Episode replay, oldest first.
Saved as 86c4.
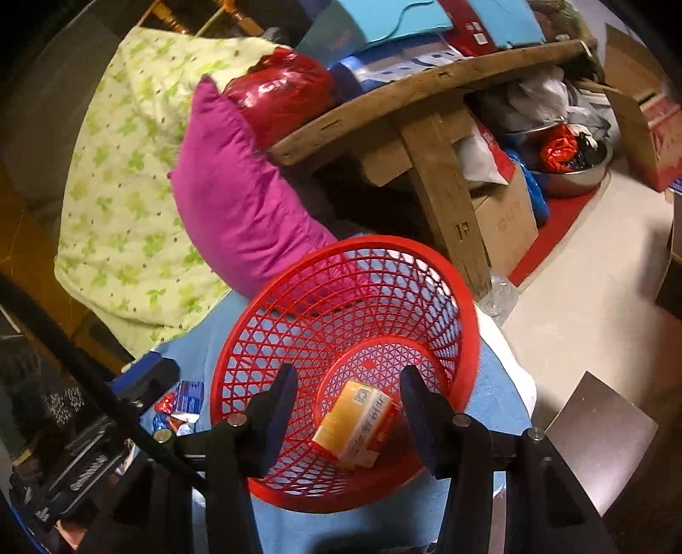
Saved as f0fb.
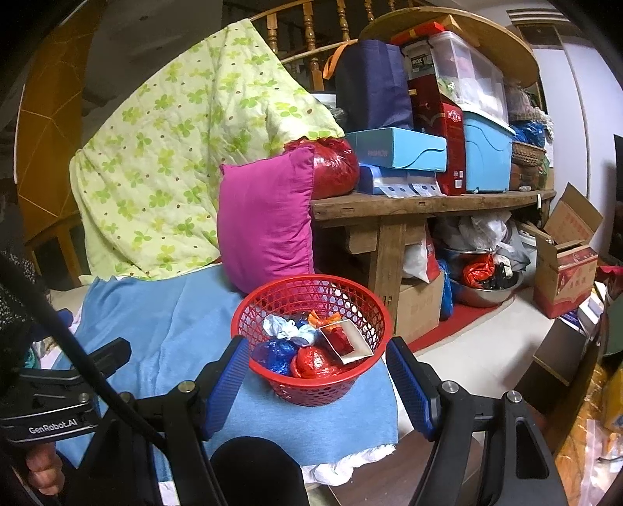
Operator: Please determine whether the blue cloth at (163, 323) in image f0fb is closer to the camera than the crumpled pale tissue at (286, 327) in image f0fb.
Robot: No.
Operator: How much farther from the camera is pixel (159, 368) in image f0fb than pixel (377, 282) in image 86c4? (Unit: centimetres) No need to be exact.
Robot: 14 centimeters.
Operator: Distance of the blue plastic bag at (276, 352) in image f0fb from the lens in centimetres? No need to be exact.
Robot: 33 centimeters.
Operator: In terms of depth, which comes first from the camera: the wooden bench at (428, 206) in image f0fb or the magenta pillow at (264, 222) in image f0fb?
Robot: The magenta pillow.
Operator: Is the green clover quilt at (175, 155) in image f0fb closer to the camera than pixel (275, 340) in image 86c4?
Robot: No.
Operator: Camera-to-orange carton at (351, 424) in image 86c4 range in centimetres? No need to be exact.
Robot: 22 centimeters.
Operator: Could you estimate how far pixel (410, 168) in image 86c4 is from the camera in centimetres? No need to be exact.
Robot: 41 centimeters.
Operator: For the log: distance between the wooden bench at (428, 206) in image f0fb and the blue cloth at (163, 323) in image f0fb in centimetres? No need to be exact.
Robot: 82 centimeters.
